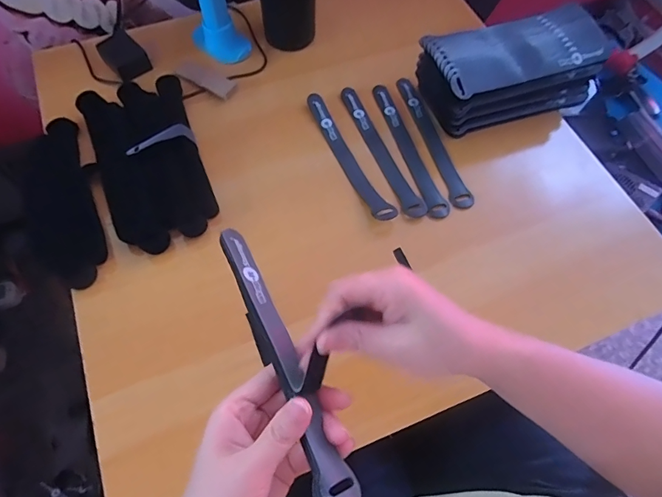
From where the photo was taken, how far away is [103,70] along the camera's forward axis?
1.906 ft

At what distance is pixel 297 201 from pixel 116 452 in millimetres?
297

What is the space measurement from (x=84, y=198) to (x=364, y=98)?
1.157 feet

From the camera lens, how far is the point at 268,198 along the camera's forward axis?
48.6cm

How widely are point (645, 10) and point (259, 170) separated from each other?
1.23 metres

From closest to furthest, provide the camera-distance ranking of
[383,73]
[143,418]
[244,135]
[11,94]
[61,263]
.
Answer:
[143,418]
[61,263]
[244,135]
[383,73]
[11,94]

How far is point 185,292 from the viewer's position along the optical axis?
435mm

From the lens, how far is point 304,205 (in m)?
0.48

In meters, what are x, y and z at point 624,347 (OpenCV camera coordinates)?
(0.692, 0.233, 1.016)

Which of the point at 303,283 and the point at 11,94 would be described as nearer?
the point at 303,283

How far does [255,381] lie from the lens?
27.5 cm

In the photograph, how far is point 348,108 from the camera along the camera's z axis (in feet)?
1.79

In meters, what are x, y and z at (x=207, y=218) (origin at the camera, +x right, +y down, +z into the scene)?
(-0.132, -0.032, 0.454)

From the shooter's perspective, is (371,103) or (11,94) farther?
(11,94)

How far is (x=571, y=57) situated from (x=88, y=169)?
22.49 inches

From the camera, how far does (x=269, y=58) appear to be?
0.59 metres

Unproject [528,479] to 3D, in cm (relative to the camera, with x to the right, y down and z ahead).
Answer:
(19.6, 22.9, 42.2)

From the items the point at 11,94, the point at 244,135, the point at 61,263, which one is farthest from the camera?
the point at 11,94

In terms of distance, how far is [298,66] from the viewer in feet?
1.93

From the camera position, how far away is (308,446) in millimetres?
249

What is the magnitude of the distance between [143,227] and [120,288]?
2.57 inches

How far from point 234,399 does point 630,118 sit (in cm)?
69.7

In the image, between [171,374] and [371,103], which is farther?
[371,103]
